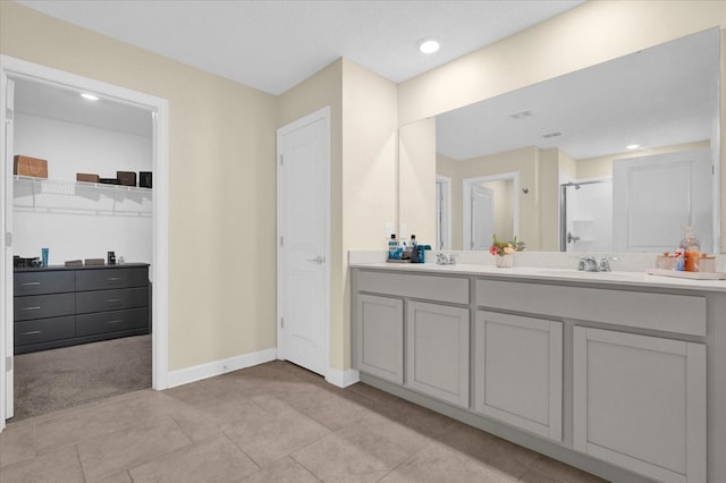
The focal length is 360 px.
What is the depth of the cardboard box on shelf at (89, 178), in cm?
422.7
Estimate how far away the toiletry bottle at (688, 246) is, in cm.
175.4
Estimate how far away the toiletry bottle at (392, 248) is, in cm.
303.5
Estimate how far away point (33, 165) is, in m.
3.785
